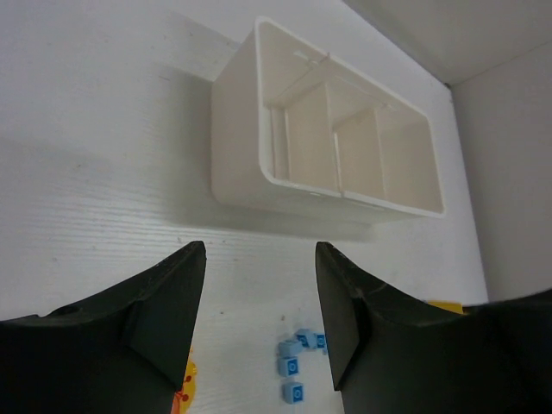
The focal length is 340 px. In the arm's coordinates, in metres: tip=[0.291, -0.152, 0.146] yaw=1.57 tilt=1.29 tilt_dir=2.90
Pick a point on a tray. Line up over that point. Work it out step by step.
Tray: pixel (250, 147)
Going straight down, the gripper lands at: (149, 279)
Offset right in the image ~ 0.037 m
Offset up in the image ~ 0.091 m
Image right, in the arm's axes = (cos(yaw), sin(yaw)) = (cos(1.57), sin(1.57)) = (0.001, 1.000)
Image up, in the arm's axes = (-sin(yaw), cos(yaw)) = (-1.000, 0.001)
Move = offset right * image right + offset up * image up = 0.037 * (0.001, 1.000) + 0.091 * (-1.000, 0.001) = (-0.091, 0.037) m
New position = tip + move = (0.291, -0.152) + (-0.091, 0.037) = (0.200, -0.115) m
Distance to move = sqrt((-0.091)**2 + 0.037**2) = 0.098 m
Lined up already (within 0.02 m)? 0.098 >= 0.02, so no
